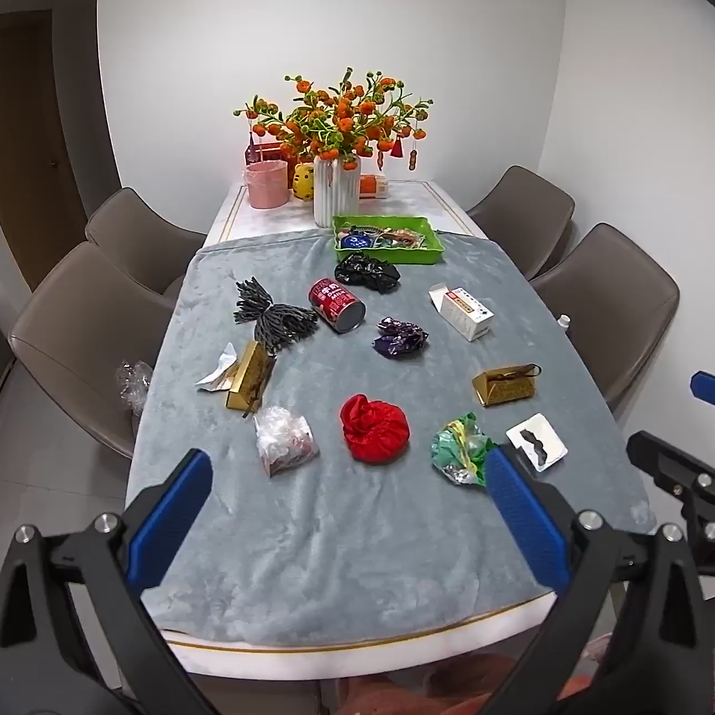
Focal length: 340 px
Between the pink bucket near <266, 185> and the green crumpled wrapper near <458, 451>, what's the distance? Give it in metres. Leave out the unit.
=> 0.875
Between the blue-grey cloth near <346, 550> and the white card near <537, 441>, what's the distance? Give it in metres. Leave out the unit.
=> 0.293
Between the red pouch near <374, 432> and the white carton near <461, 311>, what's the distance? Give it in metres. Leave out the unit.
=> 0.287
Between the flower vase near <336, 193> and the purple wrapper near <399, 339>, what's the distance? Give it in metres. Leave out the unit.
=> 0.436
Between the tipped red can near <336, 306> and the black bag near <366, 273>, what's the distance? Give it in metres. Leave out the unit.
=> 0.126
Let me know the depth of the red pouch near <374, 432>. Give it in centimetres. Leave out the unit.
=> 38.5
